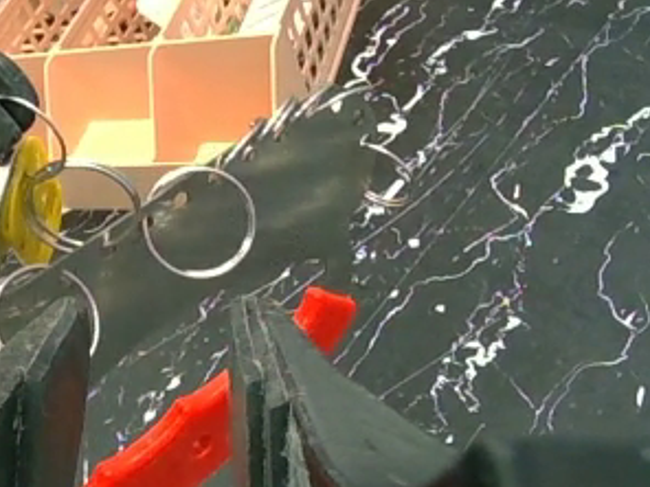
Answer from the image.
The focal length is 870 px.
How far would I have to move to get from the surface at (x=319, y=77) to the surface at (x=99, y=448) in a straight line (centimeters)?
28.3 centimeters

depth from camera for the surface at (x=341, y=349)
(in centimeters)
45.5 centimeters

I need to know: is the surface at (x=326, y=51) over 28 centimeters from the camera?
yes

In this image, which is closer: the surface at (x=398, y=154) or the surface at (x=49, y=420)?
the surface at (x=49, y=420)

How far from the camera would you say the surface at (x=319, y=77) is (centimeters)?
58.4 centimeters

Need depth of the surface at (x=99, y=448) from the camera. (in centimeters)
44.5 centimeters

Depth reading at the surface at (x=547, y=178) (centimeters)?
50.3 centimeters

